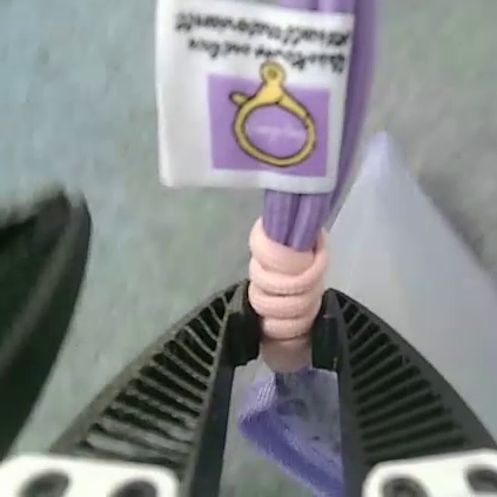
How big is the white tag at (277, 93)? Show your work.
Actual span ≈ 2.9 cm
Edges: (156, 86), (344, 97)
Span in pixels = √((344 − 156)² + (97 − 86)²) = 188 px
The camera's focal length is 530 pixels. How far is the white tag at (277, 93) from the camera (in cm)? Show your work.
Distance = focal length × actual span / span in pixels = 530 × 2.9 / 188 = 8.2 cm
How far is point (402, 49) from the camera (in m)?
0.439
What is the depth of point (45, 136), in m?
0.435
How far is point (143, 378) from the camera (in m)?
0.092
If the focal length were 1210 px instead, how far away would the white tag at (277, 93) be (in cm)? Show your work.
Distance = focal length × actual span / span in pixels = 1210 × 2.9 / 188 = 18.7 cm
